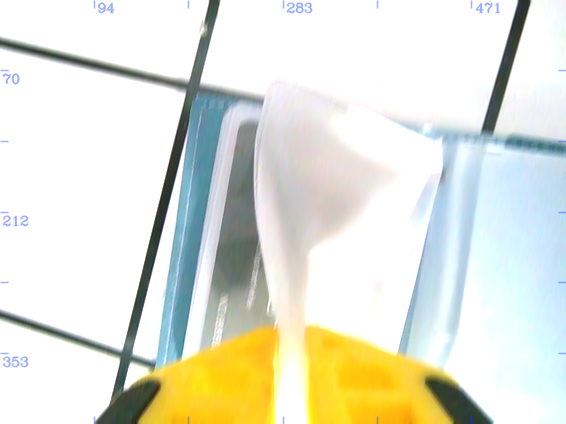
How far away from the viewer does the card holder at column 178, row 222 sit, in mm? Approx. 121 millimeters.
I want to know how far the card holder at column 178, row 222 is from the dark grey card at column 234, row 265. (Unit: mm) Approx. 25 millimeters.
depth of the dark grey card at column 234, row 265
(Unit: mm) Approx. 115 millimeters.
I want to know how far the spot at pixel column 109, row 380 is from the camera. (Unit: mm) Approx. 128 millimeters.
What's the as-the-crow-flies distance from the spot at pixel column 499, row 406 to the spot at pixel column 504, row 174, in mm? Approx. 73 millimeters.
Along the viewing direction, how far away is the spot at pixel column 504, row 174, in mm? Approx. 106 millimeters.
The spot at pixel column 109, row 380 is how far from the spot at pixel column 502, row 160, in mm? Approx. 155 millimeters.
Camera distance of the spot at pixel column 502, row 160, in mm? Approx. 108 millimeters.
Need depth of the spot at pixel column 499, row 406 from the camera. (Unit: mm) Approx. 110 millimeters.
